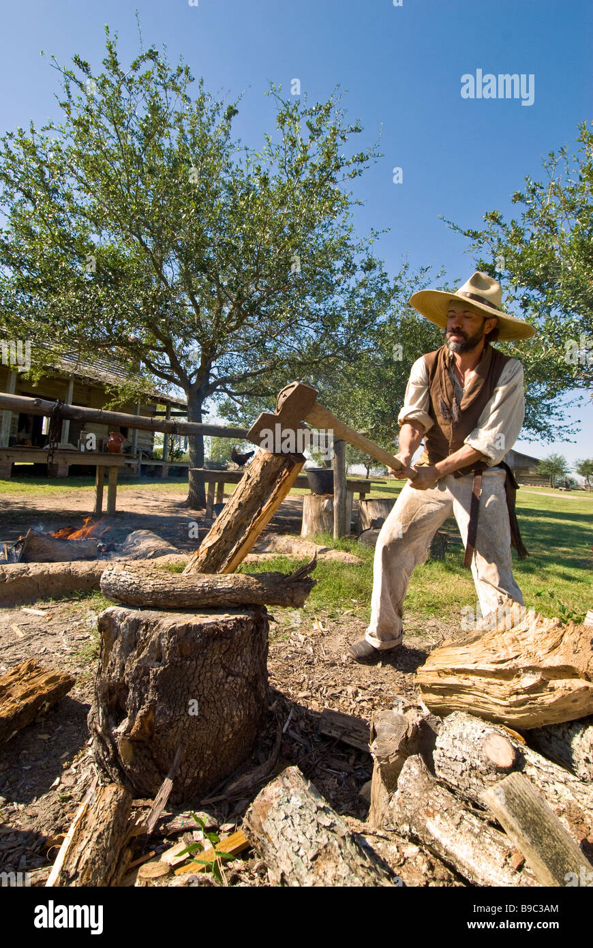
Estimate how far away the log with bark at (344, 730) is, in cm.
243.4
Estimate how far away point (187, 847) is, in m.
1.62
